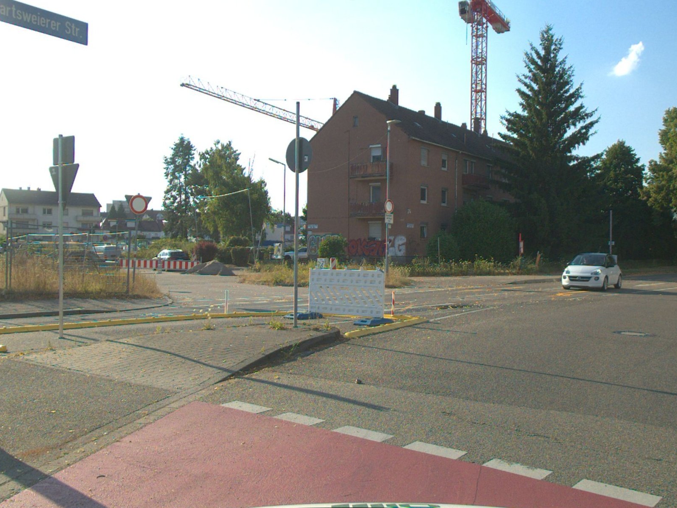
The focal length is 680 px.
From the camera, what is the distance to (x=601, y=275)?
27.2 meters

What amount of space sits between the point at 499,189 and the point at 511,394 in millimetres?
50447

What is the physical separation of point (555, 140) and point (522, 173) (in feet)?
15.1

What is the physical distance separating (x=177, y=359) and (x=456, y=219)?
4561 cm

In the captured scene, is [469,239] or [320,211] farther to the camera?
[320,211]

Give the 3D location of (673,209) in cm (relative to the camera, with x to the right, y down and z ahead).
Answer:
(3550, -449, 7173)

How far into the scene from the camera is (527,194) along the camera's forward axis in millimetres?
53113

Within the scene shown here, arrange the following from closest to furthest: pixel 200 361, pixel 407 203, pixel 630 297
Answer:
pixel 200 361
pixel 630 297
pixel 407 203

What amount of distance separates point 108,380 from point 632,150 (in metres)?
75.2

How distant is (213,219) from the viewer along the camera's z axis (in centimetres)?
7582

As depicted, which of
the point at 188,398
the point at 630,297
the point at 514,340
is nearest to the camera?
the point at 188,398

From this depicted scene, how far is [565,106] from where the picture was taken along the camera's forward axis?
5314 cm

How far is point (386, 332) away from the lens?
12.5 metres

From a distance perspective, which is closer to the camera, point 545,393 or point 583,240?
point 545,393

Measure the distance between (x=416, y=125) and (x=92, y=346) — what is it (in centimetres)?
4789

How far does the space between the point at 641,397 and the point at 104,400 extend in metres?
5.48

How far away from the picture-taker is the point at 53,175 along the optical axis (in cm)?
1157

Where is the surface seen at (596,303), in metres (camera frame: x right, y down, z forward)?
(7.89, 1.43, 20.79)

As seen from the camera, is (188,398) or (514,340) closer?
(188,398)

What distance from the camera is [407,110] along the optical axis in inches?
2328

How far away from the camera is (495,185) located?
56110mm

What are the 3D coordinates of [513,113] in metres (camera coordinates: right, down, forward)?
(13.98, -10.65, 54.18)

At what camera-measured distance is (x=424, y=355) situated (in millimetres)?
9799
